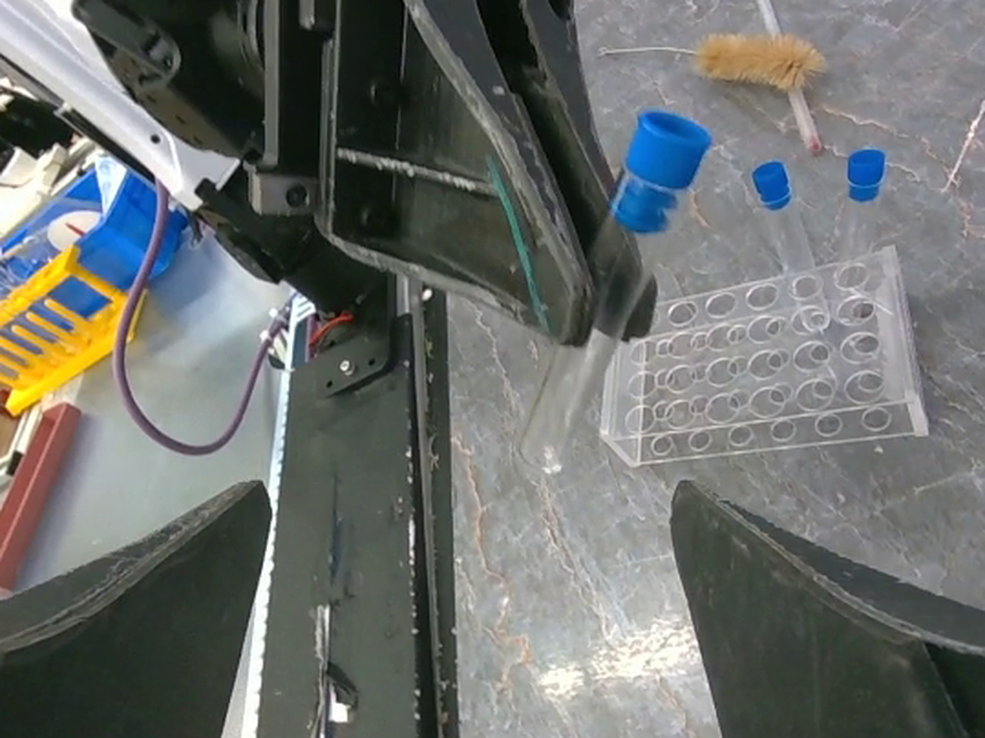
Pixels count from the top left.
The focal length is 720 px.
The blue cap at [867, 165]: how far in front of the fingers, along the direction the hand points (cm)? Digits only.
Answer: 16.0
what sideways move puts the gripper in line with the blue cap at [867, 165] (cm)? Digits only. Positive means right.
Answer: 15.0
